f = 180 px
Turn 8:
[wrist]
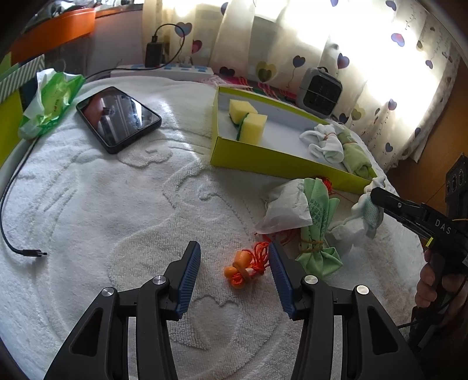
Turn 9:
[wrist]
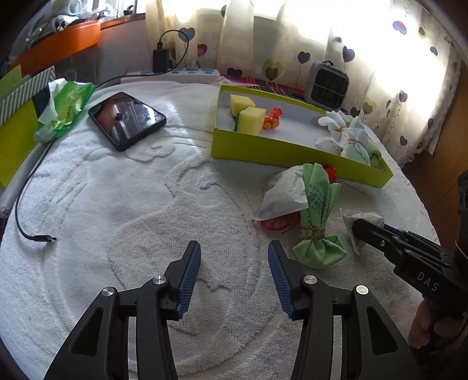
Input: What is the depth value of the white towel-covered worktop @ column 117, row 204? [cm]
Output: 13.5 cm
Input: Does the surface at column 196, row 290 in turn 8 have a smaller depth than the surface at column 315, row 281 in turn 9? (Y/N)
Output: N
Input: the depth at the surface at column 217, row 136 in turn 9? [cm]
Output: 16.1 cm
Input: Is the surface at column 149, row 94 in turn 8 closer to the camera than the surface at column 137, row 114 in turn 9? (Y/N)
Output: N
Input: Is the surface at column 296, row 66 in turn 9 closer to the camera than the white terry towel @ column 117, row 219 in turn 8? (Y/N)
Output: N
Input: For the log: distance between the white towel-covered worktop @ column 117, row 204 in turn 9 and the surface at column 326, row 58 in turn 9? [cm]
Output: 64.8 cm
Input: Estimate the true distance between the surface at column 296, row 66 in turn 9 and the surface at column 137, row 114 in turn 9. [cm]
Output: 48.3 cm
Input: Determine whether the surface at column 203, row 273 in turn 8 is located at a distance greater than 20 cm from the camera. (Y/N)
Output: N
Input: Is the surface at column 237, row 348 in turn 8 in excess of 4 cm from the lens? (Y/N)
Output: Y
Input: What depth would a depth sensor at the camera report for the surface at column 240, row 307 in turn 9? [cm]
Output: 10.6 cm
